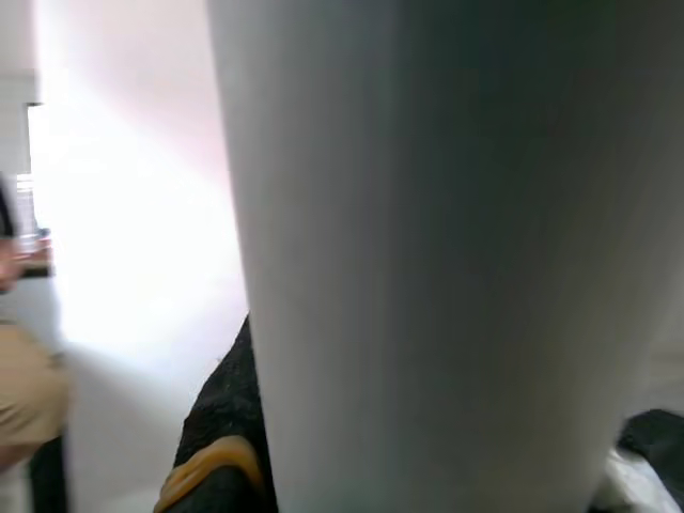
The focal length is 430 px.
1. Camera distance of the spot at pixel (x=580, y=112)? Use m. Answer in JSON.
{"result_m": 0.041}
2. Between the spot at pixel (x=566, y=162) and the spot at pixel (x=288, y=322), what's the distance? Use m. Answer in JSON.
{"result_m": 0.036}
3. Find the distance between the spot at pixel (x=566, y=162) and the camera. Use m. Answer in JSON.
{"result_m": 0.041}
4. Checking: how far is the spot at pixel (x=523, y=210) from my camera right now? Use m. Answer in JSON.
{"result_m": 0.043}
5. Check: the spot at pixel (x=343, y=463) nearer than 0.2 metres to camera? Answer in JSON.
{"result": true}
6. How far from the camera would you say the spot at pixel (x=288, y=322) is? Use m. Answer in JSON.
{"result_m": 0.056}
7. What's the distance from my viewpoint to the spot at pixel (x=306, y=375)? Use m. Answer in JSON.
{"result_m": 0.058}
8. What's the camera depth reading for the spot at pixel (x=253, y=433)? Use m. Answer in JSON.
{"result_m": 0.068}
